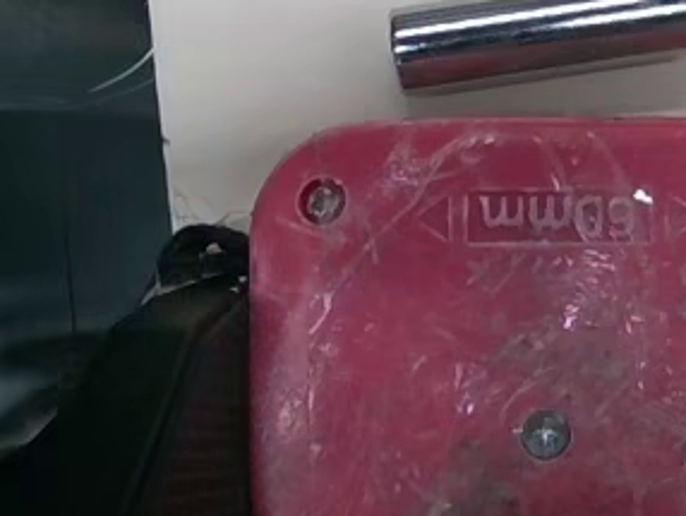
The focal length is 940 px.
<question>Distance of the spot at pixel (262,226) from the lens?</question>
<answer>9 centimeters</answer>
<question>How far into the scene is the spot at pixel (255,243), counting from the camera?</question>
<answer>9 centimeters</answer>
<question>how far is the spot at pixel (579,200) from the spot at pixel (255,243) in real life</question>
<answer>3 centimeters</answer>
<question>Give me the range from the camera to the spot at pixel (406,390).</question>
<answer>9 centimeters</answer>
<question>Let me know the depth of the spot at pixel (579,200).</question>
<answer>9 centimeters</answer>
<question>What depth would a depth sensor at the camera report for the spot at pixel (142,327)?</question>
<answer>8 centimeters</answer>
